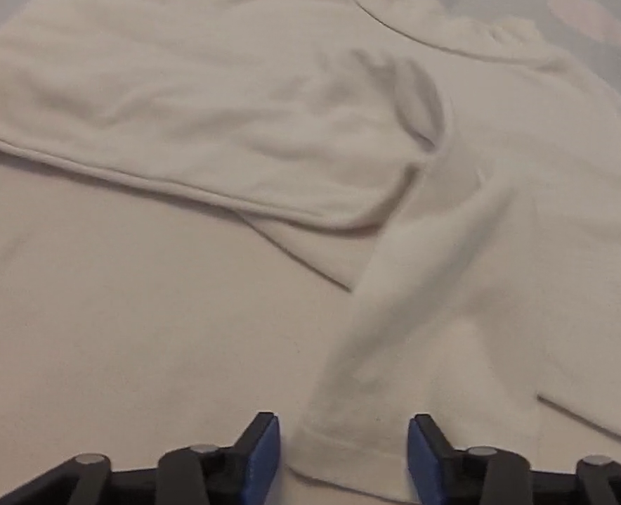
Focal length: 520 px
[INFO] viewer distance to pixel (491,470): 0.082 m
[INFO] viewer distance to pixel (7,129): 0.239 m
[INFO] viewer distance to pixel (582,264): 0.212 m
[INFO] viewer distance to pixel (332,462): 0.166 m
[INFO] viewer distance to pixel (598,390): 0.180 m
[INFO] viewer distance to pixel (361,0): 0.314 m
